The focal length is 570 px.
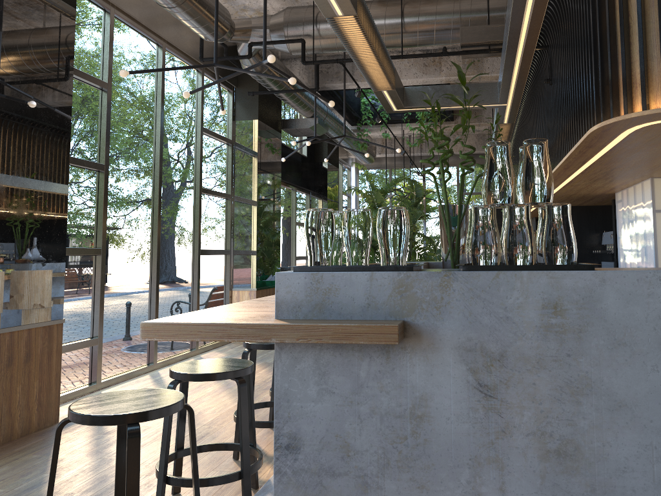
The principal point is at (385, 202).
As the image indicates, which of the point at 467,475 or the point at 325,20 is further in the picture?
the point at 325,20

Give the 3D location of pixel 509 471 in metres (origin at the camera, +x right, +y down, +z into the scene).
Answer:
(0.37, 0.80, 1.70)

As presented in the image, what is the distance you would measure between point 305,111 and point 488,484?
25.7 feet

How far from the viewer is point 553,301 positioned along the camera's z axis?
1721mm

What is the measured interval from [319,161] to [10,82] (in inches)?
338

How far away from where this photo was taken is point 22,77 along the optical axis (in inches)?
162

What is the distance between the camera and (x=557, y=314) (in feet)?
5.63

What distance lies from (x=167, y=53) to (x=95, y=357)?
11.7 ft

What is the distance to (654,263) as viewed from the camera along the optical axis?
5937 millimetres

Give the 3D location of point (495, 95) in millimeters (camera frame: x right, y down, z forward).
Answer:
(777, -754, 4046)

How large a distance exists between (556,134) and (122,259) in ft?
14.9

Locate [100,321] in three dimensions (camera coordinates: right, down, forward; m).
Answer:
(-2.72, 1.14, 5.48)

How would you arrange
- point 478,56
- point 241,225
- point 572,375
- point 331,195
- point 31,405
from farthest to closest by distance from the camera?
1. point 331,195
2. point 241,225
3. point 478,56
4. point 31,405
5. point 572,375

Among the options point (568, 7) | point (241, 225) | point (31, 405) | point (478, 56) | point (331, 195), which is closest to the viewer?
point (31, 405)

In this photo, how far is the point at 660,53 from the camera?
3305 millimetres

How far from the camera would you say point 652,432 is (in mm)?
1646

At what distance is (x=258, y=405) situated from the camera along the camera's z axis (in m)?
3.96

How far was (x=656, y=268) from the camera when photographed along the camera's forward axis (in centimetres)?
189

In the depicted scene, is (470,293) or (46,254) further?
(46,254)

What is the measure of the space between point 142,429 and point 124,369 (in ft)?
6.51

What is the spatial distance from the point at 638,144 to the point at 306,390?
3.29 m

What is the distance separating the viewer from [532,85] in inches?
287

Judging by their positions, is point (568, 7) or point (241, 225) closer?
point (568, 7)
